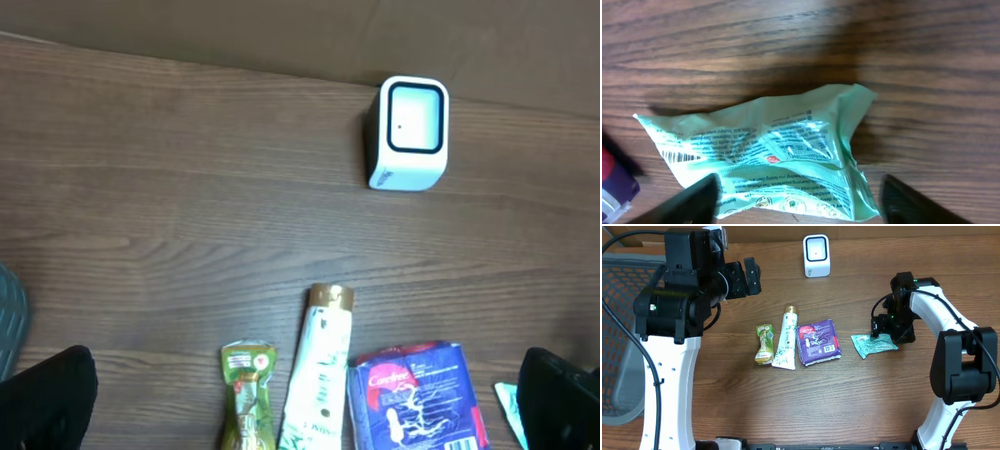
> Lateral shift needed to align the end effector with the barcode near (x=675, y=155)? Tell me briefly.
0.071 m left, more or less.
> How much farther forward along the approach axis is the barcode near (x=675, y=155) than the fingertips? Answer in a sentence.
It's 0.022 m.
